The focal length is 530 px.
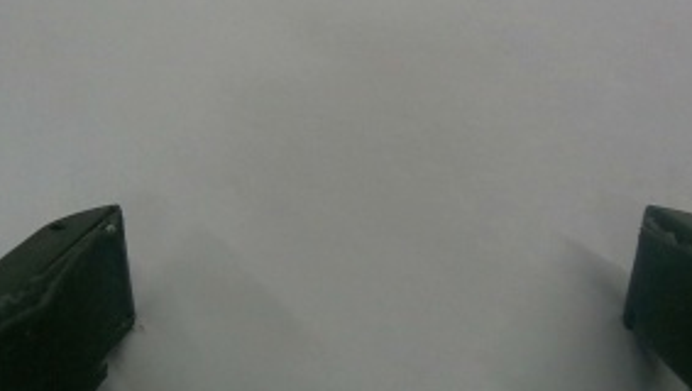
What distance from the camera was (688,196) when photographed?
0.385 ft

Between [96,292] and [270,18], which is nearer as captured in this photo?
[96,292]

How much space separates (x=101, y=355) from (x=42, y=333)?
15 mm

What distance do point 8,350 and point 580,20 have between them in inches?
5.40

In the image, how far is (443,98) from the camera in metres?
0.126

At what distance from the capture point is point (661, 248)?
0.244 ft

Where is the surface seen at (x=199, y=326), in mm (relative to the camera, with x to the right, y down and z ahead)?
(-29, 26, 105)

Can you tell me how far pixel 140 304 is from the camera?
0.345ft

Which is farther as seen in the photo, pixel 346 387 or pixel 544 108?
pixel 544 108

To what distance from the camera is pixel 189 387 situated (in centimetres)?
10.0

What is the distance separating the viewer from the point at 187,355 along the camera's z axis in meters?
0.103

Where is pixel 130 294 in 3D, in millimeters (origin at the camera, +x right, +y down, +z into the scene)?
(-38, 17, 92)

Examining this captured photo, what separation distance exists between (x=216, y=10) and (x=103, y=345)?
0.087 meters

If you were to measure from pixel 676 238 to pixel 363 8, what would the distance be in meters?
0.090

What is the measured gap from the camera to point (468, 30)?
0.132 m

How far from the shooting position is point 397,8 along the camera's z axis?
134mm

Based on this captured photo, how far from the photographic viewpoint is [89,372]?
0.251 ft

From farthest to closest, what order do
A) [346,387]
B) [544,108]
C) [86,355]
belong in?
[544,108]
[346,387]
[86,355]

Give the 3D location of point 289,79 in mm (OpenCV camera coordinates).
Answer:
(-13, -27, 125)

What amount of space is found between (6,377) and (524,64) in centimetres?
11.8

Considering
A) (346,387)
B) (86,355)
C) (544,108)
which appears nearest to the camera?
(86,355)

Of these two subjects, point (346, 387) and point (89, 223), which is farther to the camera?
point (346, 387)
